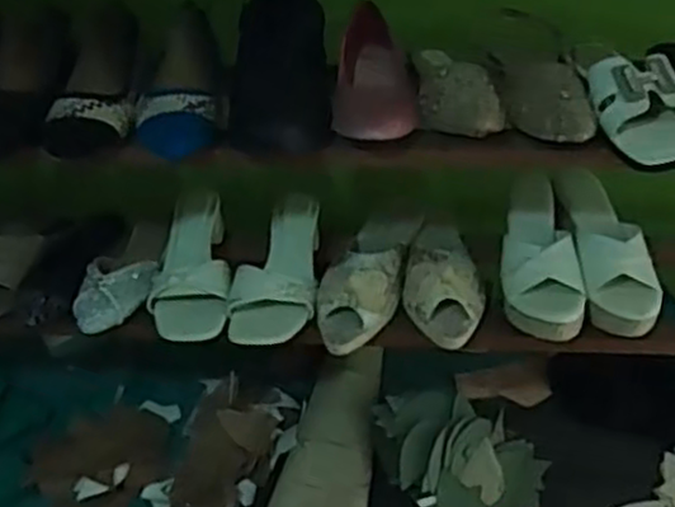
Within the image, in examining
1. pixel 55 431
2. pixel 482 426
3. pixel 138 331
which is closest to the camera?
pixel 138 331

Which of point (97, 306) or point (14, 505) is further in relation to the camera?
point (14, 505)

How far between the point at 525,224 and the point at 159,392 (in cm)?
57.9

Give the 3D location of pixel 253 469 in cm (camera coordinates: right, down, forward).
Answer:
(-10.8, 27.6, 109.2)

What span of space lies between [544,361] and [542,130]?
0.541 metres

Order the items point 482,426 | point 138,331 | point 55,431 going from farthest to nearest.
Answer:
point 55,431 → point 482,426 → point 138,331

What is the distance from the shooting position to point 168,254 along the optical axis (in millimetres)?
1039

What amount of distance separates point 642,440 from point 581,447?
0.275 feet

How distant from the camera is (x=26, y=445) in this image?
117.0 centimetres

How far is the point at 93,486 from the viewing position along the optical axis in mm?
1080

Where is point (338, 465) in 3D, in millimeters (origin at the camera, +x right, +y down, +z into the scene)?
(1, 262, 1056)

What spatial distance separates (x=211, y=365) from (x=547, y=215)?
53.9cm

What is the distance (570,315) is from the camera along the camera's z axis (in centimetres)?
91.0

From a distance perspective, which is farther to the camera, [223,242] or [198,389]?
[198,389]

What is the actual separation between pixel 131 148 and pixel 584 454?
67.2 centimetres

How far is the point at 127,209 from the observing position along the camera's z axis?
1.183 metres

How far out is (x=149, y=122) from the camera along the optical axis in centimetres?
81.6

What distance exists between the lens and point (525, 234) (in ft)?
3.248

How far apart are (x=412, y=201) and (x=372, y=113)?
317mm

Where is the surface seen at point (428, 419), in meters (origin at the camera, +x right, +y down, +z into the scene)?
(0.112, 0.205, 1.054)

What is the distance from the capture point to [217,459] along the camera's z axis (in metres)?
1.088

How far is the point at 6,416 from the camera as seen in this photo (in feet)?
4.015

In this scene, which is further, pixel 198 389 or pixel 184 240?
pixel 198 389
